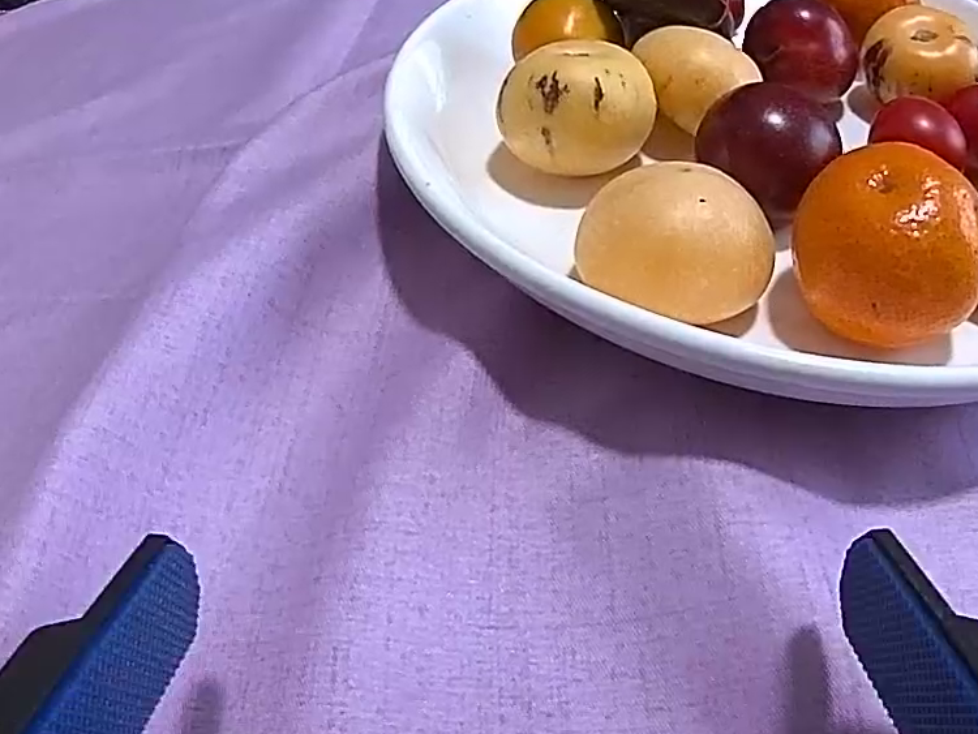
Input: In standard image pixel coordinates, would the check x(the large orange tangerine @ (889, 247)) > x(the pale peach-coloured round fruit @ (673, 240)) pass?
Output: yes
Input: From the camera's view, can you rule out the large orange tangerine @ (889, 247) being to the left of the speckled yellow fruit @ (577, 110)?
Output: yes
Input: Which side, left or right, should the arm veer to deliberately nudge the pale peach-coloured round fruit @ (673, 240)?
Output: right
